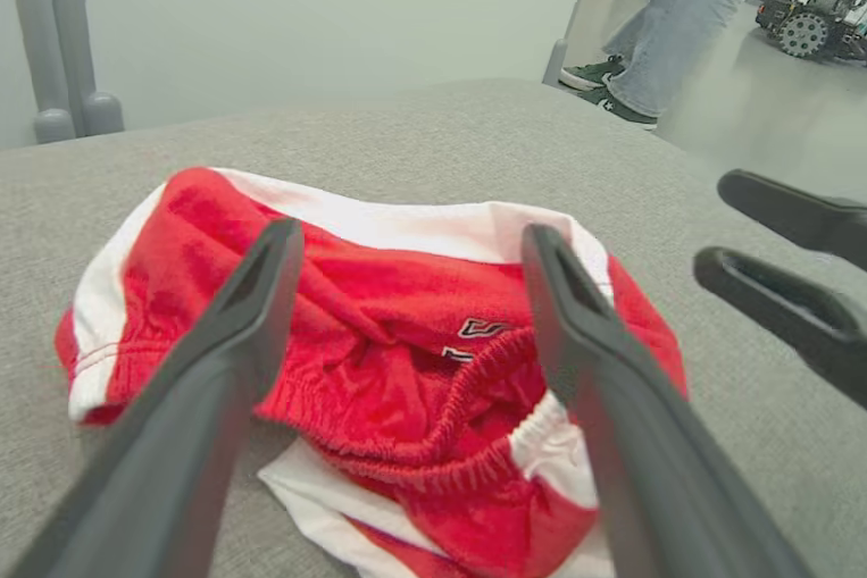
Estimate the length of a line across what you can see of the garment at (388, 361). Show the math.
True span: about 13.3 cm
Edge pixels: (288, 514), (495, 201)
Apparent span = sqrt((495 - 288)^2 + (514 - 201)^2) = 375 px
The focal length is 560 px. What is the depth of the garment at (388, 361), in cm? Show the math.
Depth = focal length * true span / apparent span = 560 * 13.3 / 375 = 19.9 cm
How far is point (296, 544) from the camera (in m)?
0.167
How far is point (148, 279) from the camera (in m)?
0.163
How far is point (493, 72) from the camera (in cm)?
109.7
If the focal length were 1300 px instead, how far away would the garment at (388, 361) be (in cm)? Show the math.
Depth = focal length * true span / apparent span = 1300 * 13.3 / 375 = 46.1 cm
